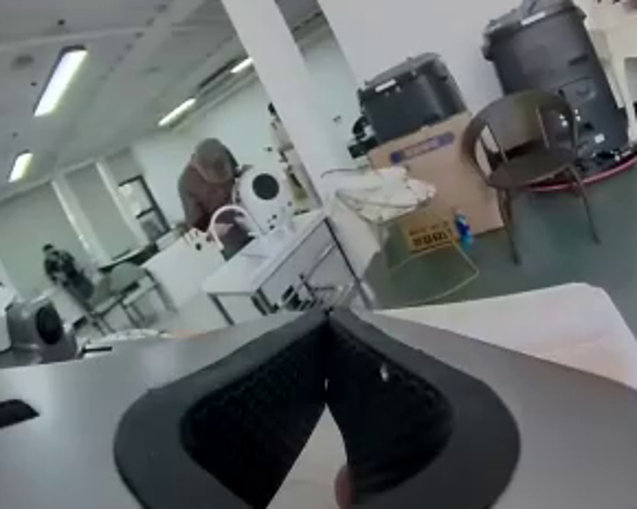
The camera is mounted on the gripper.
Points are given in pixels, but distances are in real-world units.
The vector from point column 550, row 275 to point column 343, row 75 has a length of 4.39m.
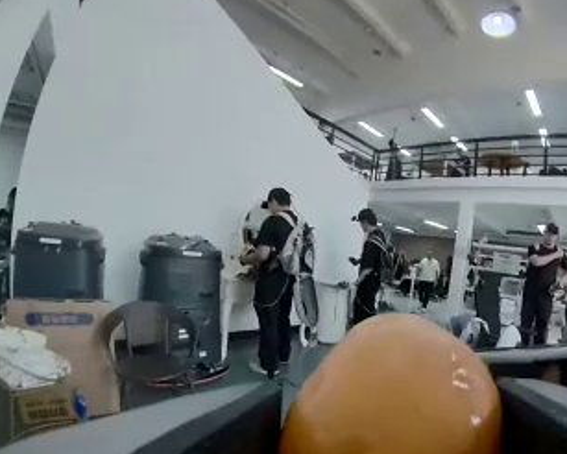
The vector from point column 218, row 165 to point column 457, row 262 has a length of 4.04m.
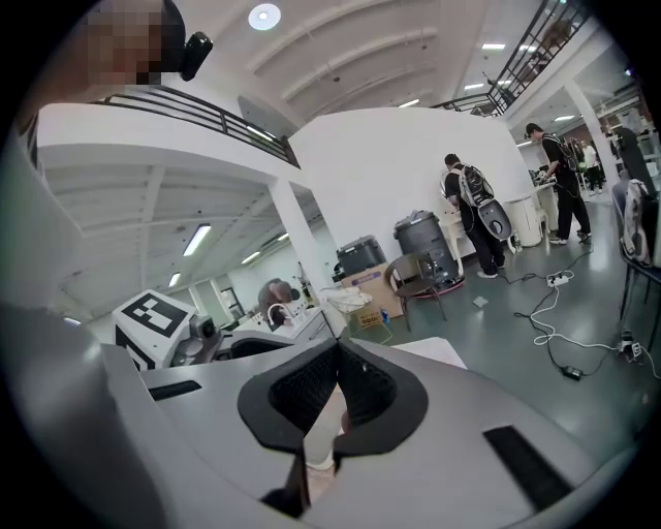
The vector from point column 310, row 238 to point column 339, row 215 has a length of 0.82m.
